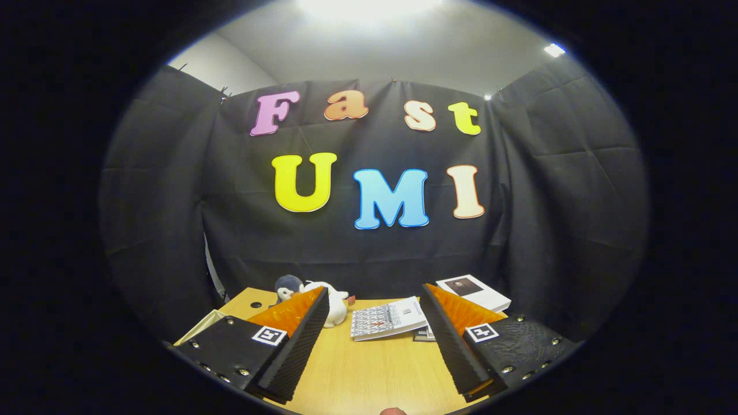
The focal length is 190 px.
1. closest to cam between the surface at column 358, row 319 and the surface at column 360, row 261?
Of the surface at column 358, row 319 and the surface at column 360, row 261, the camera is closer to the surface at column 358, row 319.
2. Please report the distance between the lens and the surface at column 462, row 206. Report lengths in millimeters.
The estimated depth of the surface at column 462, row 206 from the camera is 880 mm.
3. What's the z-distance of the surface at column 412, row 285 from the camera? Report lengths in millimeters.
The distance between the camera and the surface at column 412, row 285 comes out to 893 mm.
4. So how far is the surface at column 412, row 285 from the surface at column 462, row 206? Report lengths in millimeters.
The Euclidean distance from the surface at column 412, row 285 to the surface at column 462, row 206 measures 527 mm.
